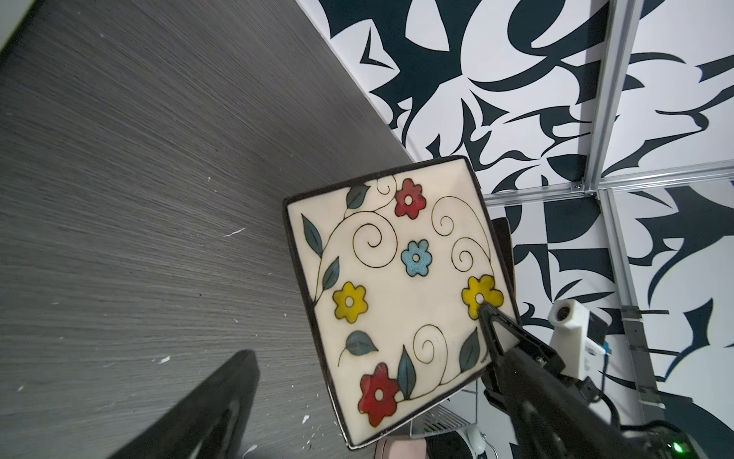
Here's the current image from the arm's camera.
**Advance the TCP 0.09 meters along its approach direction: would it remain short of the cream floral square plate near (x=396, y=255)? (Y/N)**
Y.

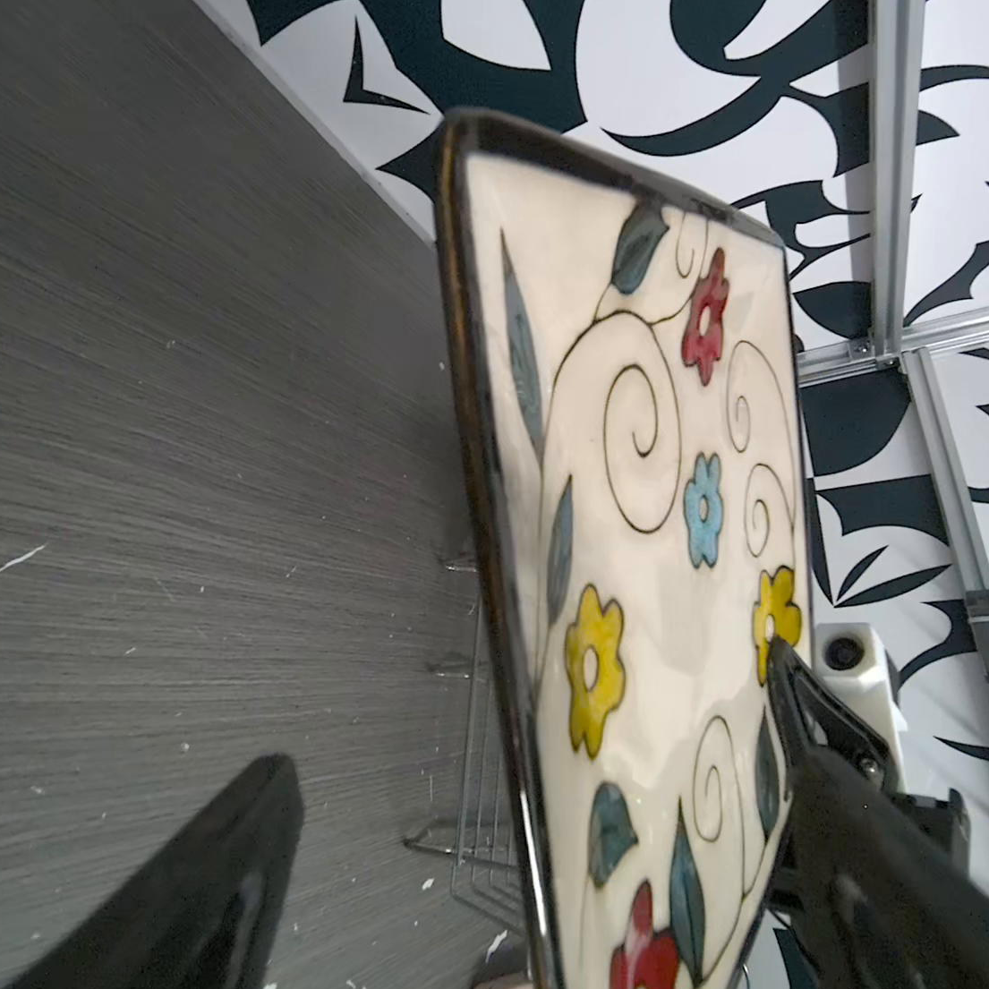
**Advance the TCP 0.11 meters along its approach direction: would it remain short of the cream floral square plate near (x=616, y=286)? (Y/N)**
N.

